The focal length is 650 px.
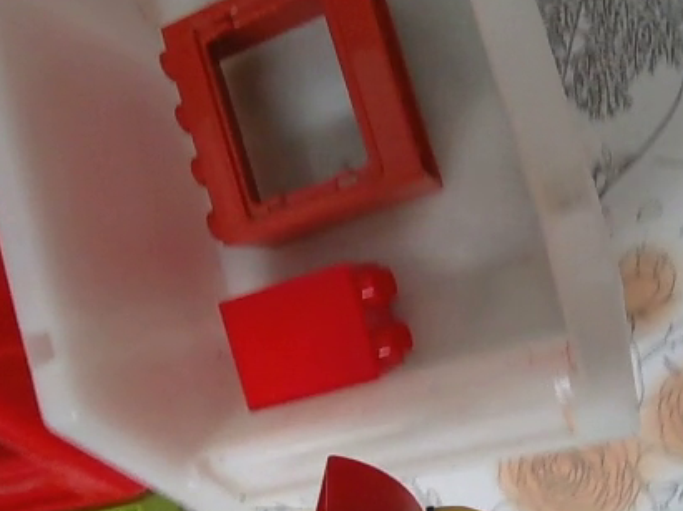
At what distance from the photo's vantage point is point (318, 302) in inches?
6.59

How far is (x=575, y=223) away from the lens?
0.109 meters

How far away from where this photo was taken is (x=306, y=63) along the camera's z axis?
0.204 m

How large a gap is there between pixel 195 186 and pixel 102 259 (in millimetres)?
58

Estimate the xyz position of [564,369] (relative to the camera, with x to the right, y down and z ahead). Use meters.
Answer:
(0.049, 0.025, 0.141)

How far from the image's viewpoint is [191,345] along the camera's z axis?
0.172m

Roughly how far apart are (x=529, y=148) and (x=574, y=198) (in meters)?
0.012

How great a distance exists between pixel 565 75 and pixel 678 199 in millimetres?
46

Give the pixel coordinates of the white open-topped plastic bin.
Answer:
[537,211]

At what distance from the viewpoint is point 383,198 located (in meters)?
0.173

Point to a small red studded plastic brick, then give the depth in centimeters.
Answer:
(364,493), 8.6 centimeters

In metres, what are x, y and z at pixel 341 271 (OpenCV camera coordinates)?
(0.000, 0.004, 0.166)

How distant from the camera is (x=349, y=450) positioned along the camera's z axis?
0.159 m

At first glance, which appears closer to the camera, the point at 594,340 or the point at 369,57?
the point at 594,340

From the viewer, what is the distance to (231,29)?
17.9 cm

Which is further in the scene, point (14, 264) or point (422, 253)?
point (422, 253)

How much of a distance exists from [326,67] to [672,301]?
121 mm

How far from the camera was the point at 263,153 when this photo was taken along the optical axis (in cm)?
20.8

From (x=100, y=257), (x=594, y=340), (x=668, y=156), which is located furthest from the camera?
(x=668, y=156)
